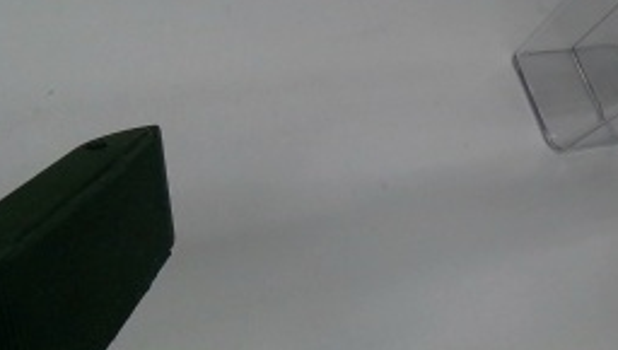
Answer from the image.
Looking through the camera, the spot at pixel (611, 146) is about 25.8 cm away.
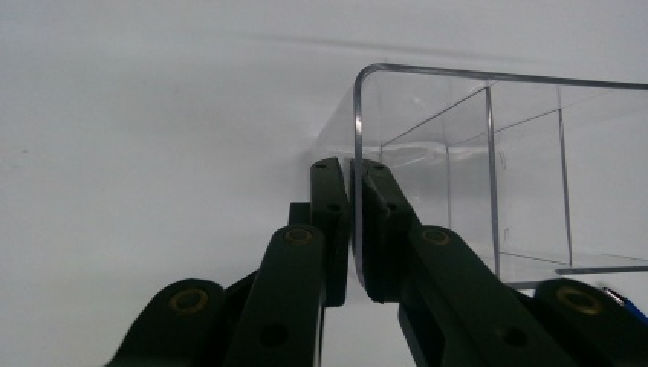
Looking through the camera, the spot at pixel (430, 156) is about 21.3 cm away.
